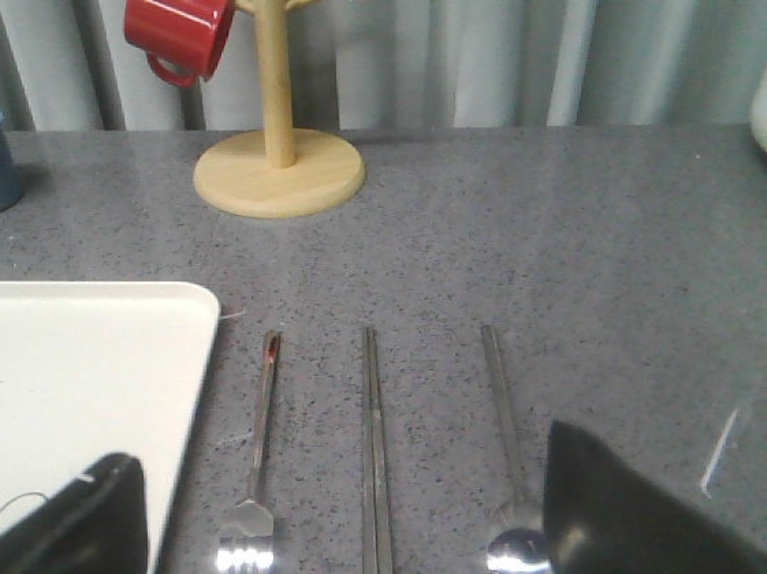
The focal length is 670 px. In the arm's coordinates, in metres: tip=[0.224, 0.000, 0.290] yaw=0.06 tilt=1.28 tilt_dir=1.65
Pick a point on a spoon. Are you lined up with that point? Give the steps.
Spoon: at (513, 473)
Spot straight below the gripper: below the image
Gap right in the image: about 0.071 m
Gap up in the image: about 0.150 m
Image right, in the arm's axes = (cos(yaw), sin(yaw)) = (cos(0.06), sin(0.06)) = (0.998, 0.060)
Image up, in the arm's axes = (-sin(yaw), cos(yaw)) = (-0.060, 0.998)
Move = gap right * image right + gap up * image up = 0.071 * (0.998, 0.060) + 0.150 * (-0.060, 0.998) = (0.062, 0.154) m
Goal = tip + move = (0.224, 0.000) + (0.062, 0.154) = (0.286, 0.154) m
Length of the move = sqrt(0.062^2 + 0.154^2) = 0.166 m
Lined up (within 0.02 m)? 0.166 >= 0.02, so no
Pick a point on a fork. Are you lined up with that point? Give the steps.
Fork: at (257, 479)
Spot straight below the gripper: below the image
Gap right in the image: about -0.057 m
Gap up in the image: about 0.148 m
Image right, in the arm's axes = (cos(yaw), sin(yaw)) = (cos(0.06), sin(0.06)) = (0.998, 0.060)
Image up, in the arm's axes = (-sin(yaw), cos(yaw)) = (-0.060, 0.998)
Move = gap right * image right + gap up * image up = -0.057 * (0.998, 0.060) + 0.148 * (-0.060, 0.998) = (-0.066, 0.144) m
Goal = tip + move = (0.224, 0.000) + (-0.066, 0.144) = (0.158, 0.144) m
Length of the move = sqrt((-0.066)^2 + 0.144^2) = 0.158 m
Lined up (within 0.02 m)? 0.158 >= 0.02, so no
